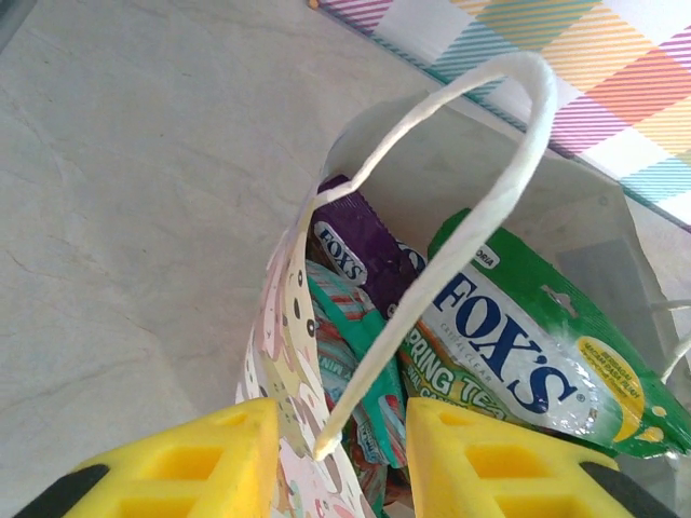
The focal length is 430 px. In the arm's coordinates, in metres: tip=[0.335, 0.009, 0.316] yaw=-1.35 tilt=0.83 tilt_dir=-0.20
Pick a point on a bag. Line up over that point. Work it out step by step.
Bag: at (572, 216)
Going straight down, the gripper lands at: (195, 395)
Gap right in the image ≈ 0.165 m
Gap up in the image ≈ 0.094 m
Image right, in the arm's axes = (cos(yaw), sin(yaw)) = (cos(-1.35), sin(-1.35)) = (0.219, -0.976)
Image up, in the arm's axes = (-sin(yaw), cos(yaw)) = (0.976, 0.219)
Move = gap right · image right + gap up · image up = 0.165 · (0.219, -0.976) + 0.094 · (0.976, 0.219) = (0.128, -0.140) m
Target = tip + move = (0.335, 0.009) + (0.128, -0.140) = (0.463, -0.131) m
Length of the move = √(0.128² + (-0.140)²) = 0.190 m
Already lined up (within 0.02 m)? 0.190 ≥ 0.02, so no
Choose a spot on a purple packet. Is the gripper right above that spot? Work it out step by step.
Purple packet: at (351, 242)
Going straight down, the gripper lands at: (195, 395)
Gap right in the image ≈ 0.059 m
Gap up in the image ≈ 0.085 m
Image right, in the arm's axes = (cos(yaw), sin(yaw)) = (cos(-1.35), sin(-1.35)) = (0.219, -0.976)
Image up, in the arm's axes = (-sin(yaw), cos(yaw)) = (0.976, 0.219)
Move = gap right · image right + gap up · image up = 0.059 · (0.219, -0.976) + 0.085 · (0.976, 0.219) = (0.096, -0.039) m
Target = tip + move = (0.335, 0.009) + (0.096, -0.039) = (0.431, -0.030) m
Length of the move = √(0.096² + (-0.039)²) = 0.104 m
Lined up (within 0.02 m)? 0.104 ≥ 0.02, so no
